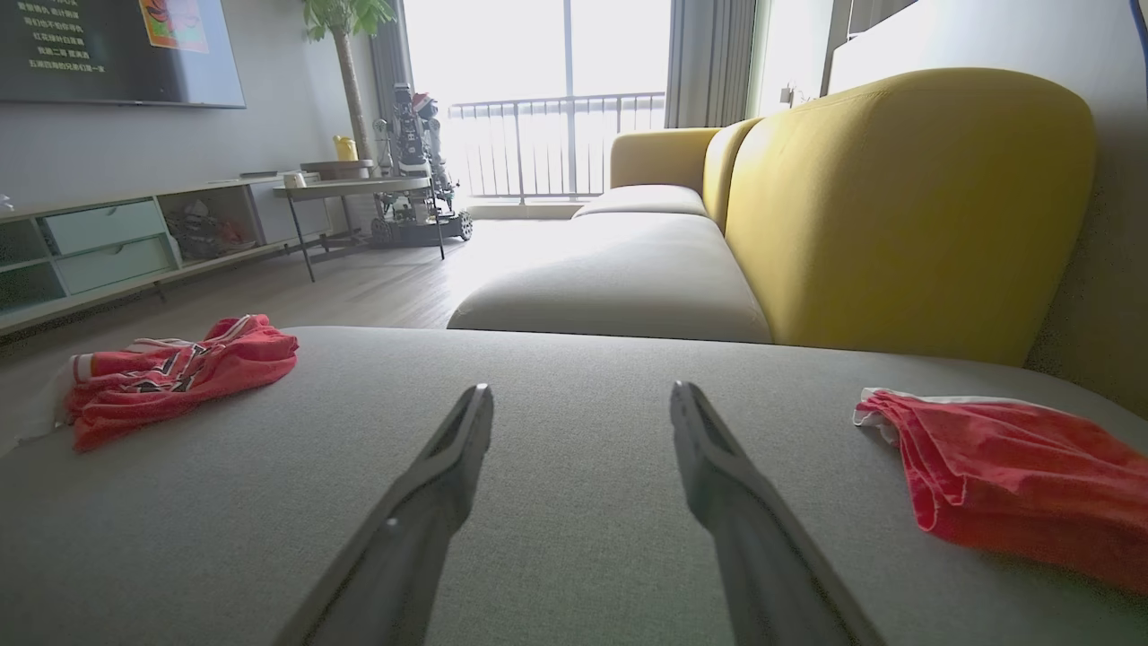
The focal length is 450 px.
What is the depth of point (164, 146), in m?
2.085
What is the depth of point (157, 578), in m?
0.253
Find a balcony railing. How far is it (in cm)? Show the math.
Pixel: (555, 135)
Edge pixels: (552, 98), (557, 197)
Apparent span = sqrt((557 - 552)**2 + (197 - 98)**2) = 99 px
Actual span ~ 77.2 cm
Distance from the camera = focal length * actual span / apparent span = 450 * 77.2 / 99 = 350.9 cm
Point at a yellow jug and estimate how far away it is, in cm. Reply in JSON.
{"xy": [345, 148], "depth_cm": 281.8}
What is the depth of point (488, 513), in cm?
28.1
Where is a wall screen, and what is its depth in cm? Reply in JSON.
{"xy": [117, 49], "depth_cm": 180.5}
